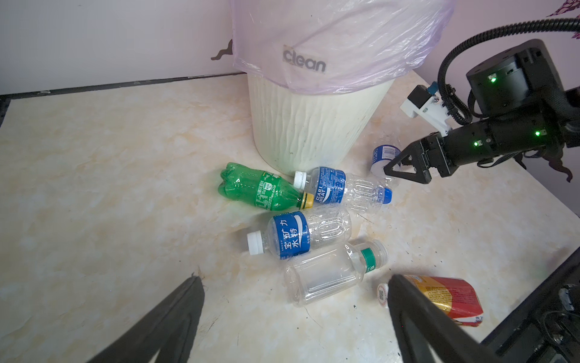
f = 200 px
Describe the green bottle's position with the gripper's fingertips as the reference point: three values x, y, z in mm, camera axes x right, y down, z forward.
-52, -28, 232

